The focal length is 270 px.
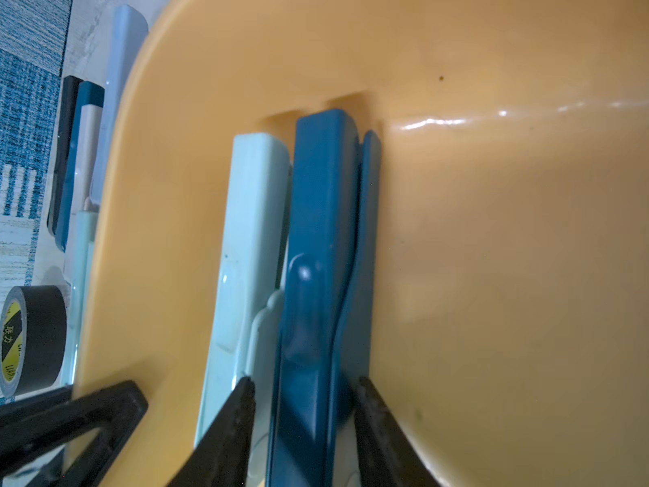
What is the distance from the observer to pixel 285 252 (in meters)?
0.118

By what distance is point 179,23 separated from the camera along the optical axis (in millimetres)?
90

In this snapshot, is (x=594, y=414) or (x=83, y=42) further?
(x=83, y=42)

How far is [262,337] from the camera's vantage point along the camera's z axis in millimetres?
105

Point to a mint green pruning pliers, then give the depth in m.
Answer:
[251, 219], 0.110 m

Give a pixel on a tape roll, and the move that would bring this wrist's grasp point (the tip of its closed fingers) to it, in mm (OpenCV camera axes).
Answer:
(32,338), offset (-285, 38, 156)

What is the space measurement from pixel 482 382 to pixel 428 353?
1.8 centimetres

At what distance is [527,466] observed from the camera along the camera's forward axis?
9.4 cm

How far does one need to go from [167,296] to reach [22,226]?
468 millimetres

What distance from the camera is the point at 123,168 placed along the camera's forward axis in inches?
4.05

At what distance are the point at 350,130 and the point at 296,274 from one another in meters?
0.054

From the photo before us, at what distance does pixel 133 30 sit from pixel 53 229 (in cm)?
17.7

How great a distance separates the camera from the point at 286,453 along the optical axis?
3.62 inches

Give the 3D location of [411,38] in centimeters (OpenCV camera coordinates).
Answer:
(2.8, -6.1, 8.9)

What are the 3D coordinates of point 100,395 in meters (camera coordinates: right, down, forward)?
(-0.086, 0.055, 0.099)

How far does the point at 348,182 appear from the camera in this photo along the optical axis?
0.103 m

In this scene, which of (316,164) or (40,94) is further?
(40,94)

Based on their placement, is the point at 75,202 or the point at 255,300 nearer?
the point at 255,300

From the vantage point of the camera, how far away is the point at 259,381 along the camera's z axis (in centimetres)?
10.5
